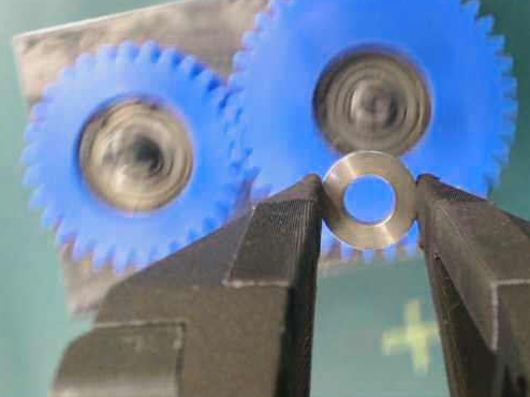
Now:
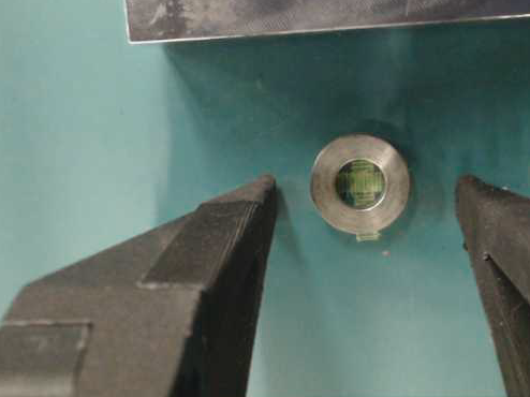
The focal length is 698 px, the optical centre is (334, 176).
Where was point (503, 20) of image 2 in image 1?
hidden
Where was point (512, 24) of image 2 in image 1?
hidden
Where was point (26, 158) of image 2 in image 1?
[23, 380]
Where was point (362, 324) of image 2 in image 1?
out of view
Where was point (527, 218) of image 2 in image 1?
on the gripper
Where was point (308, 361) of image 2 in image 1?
out of view
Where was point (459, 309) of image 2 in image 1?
out of view
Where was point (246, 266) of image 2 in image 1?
on the gripper
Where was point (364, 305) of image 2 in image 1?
out of view
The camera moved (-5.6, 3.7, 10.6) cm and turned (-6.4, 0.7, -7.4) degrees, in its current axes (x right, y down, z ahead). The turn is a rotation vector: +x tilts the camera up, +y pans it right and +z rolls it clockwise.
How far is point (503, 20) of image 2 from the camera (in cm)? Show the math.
Same point in image 1: hidden, so can't triangulate
Depth by eye: about 16.3 cm
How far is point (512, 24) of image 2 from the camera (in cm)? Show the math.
Same point in image 1: hidden, so can't triangulate
Depth by eye: about 16.3 cm
